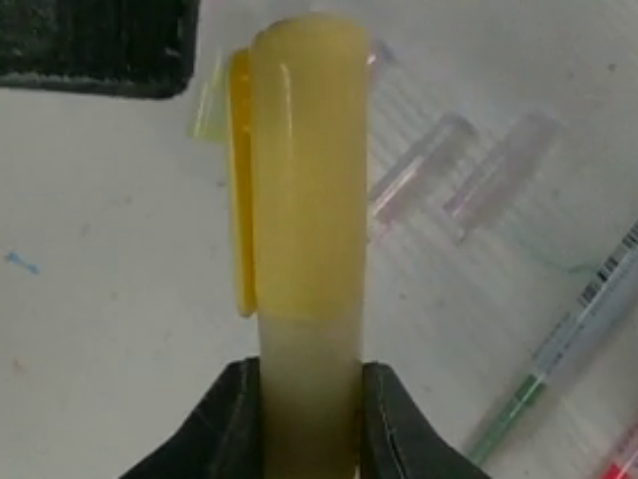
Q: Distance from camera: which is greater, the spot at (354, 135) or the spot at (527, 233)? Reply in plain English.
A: The spot at (527, 233) is further.
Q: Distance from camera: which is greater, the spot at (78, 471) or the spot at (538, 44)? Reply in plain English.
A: The spot at (78, 471) is further.
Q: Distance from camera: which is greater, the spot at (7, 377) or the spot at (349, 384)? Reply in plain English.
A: The spot at (7, 377) is further.
